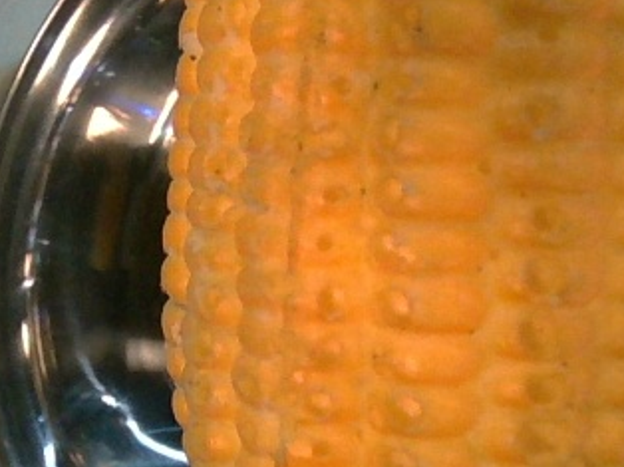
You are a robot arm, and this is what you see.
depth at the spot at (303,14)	6.4 centimetres
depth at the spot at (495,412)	6.0 centimetres
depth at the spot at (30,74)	29.5 centimetres
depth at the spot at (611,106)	6.0 centimetres
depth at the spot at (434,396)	6.0 centimetres
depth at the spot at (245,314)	6.7 centimetres
